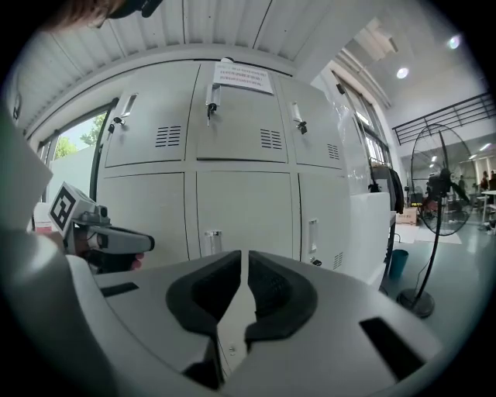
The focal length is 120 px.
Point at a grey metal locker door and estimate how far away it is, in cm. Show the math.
Position in the image: (244, 209)
Opposite edges: (244, 172), (244, 247)
Size in the image = 247 - 172 = 75 px
Actual size ≈ 19.7 cm
Depth = focal length · actual size / size in the image = 120 · 19.7 / 75 = 31.5 cm
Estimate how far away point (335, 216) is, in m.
0.373
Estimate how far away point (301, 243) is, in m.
0.333
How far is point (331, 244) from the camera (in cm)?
36.2
